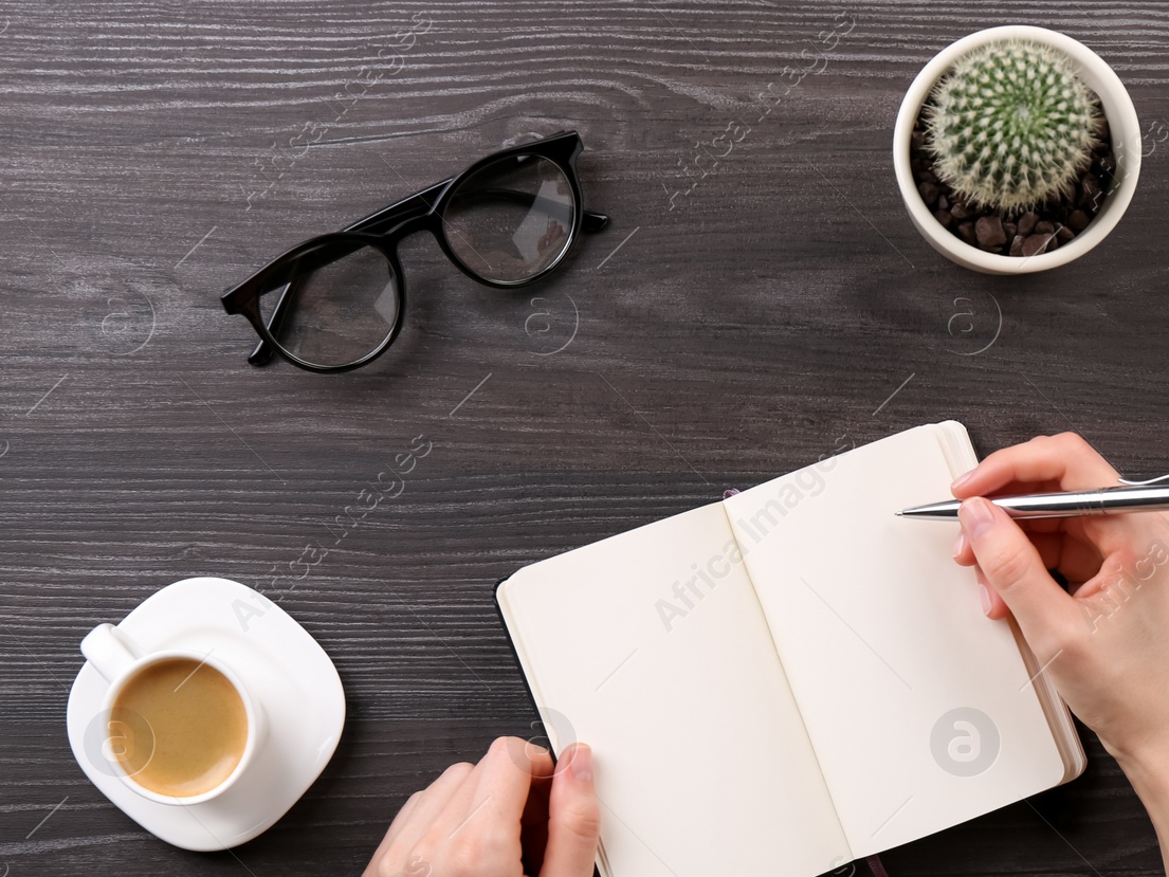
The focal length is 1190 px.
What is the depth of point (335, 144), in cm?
50.9
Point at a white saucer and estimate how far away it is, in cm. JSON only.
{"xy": [263, 675], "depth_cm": 49.6}
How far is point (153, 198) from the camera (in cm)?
51.1
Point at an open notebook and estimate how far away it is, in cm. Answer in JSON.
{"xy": [785, 681], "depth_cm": 48.5}
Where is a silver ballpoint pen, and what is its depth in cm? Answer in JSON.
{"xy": [1114, 497], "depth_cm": 40.8}
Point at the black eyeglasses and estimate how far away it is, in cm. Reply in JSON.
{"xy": [367, 271], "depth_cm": 50.3}
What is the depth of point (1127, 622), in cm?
44.1
